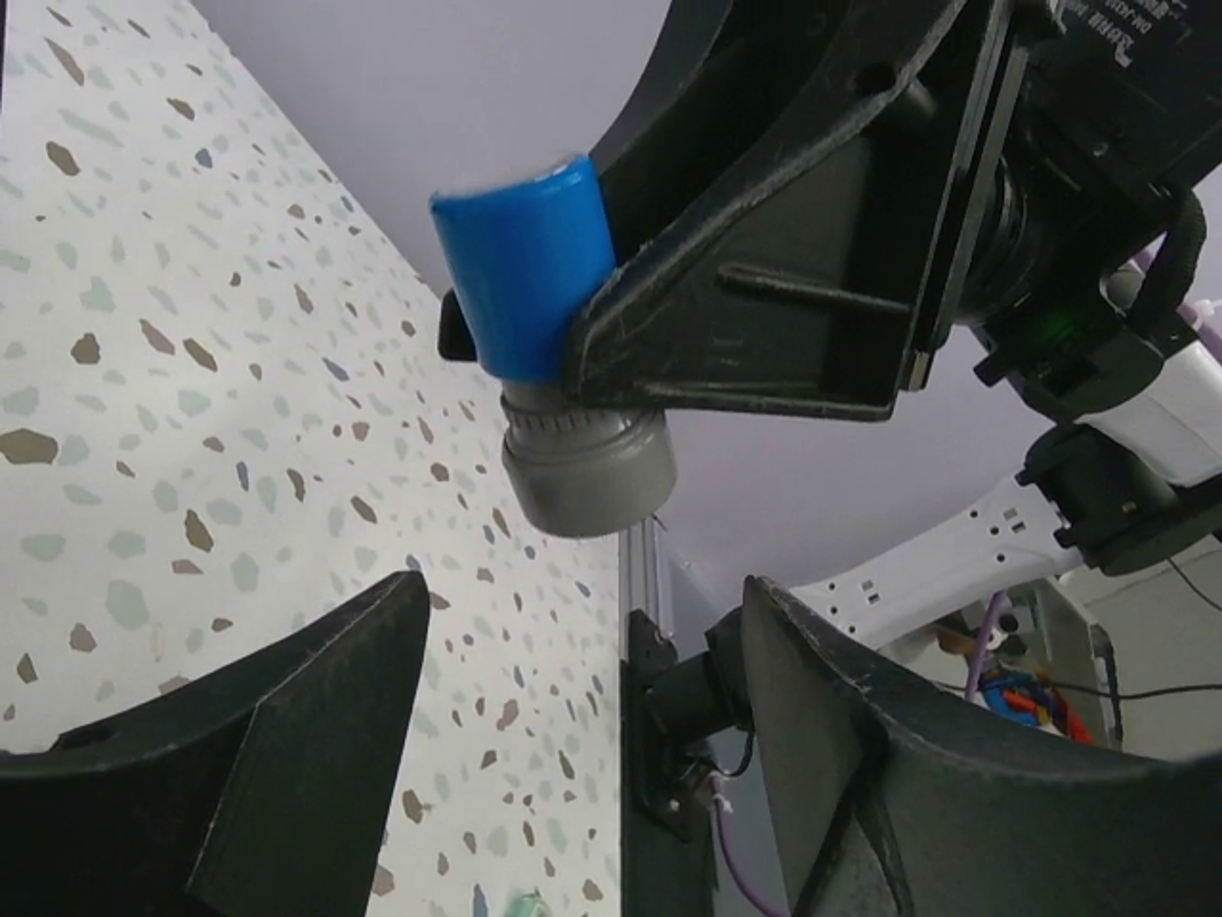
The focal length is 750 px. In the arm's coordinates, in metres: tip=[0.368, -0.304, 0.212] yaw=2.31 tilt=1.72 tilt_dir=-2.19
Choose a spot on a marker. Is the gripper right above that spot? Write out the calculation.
Marker: pixel (522, 266)
Spot straight below the gripper: (10, 901)
Error right in the picture ≈ -0.056 m (measured parallel to the ground, though from here the point appears right of the landing spot)
Error up in the picture ≈ 0.002 m
Picture right, in the arm's axes = (cos(yaw), sin(yaw)) = (cos(2.31), sin(2.31)) = (-0.674, 0.739)
Picture up, in the arm's axes = (-sin(yaw), cos(yaw)) = (-0.739, -0.674)
Move = error right × picture right + error up × picture up = -0.056 × (-0.674, 0.739) + 0.002 × (-0.739, -0.674) = (0.036, -0.043) m
New position = tip + move = (0.368, -0.304) + (0.036, -0.043) = (0.404, -0.347) m
Length of the move = √(0.036² + (-0.043)²) = 0.056 m
Lined up (within 0.02 m)? 0.056 ≥ 0.02, so no
